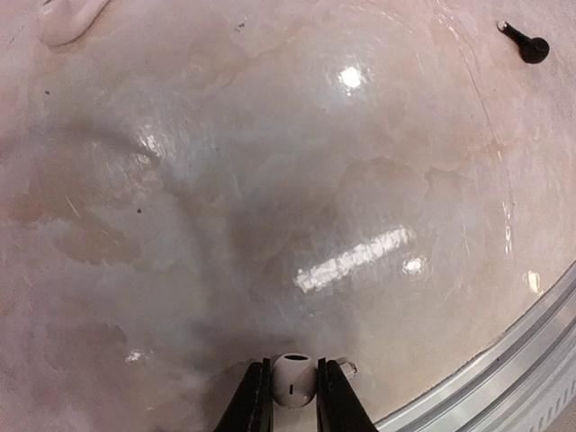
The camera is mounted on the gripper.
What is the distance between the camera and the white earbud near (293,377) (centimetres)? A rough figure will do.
About 9 cm
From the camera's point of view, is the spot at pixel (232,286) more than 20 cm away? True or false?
False
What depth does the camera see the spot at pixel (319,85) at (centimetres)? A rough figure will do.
About 10 cm
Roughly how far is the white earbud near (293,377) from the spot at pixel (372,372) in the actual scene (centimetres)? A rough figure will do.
About 4 cm
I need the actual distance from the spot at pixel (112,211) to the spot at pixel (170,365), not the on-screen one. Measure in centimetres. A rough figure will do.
About 5 cm
